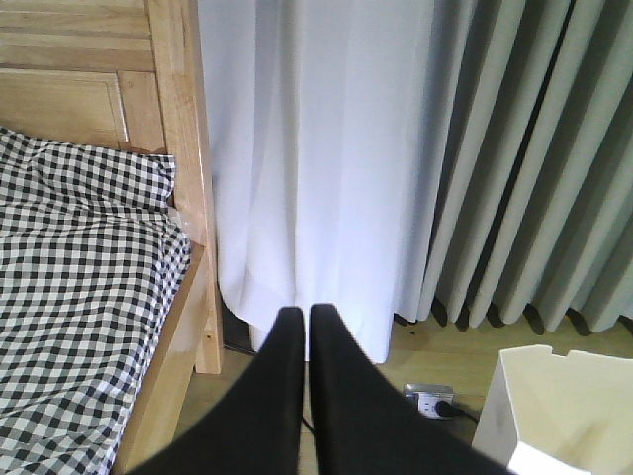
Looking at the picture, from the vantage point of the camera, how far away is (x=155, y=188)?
0.868 meters

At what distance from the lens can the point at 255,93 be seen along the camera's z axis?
94.0cm

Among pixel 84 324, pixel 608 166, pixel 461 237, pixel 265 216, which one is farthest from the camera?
pixel 461 237

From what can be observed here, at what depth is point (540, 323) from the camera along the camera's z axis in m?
1.408

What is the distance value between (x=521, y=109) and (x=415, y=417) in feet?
3.454

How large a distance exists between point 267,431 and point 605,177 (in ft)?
4.104

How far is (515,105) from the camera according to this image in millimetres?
1008

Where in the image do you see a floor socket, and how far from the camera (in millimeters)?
[430,401], 1151 millimeters

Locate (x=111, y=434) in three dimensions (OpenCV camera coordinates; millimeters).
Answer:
(-211, 237, 537)

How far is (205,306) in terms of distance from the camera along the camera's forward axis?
101.5cm

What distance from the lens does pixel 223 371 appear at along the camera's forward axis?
1.217 metres

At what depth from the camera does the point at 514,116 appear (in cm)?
101.6

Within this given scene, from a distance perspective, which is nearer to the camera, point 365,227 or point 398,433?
point 398,433

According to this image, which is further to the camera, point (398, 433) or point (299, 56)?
point (299, 56)

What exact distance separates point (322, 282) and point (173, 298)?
362 millimetres

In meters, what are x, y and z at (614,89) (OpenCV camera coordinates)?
(0.613, -0.253, 0.978)

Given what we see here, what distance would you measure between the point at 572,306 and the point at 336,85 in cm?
97.6

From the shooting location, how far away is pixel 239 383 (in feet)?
0.270
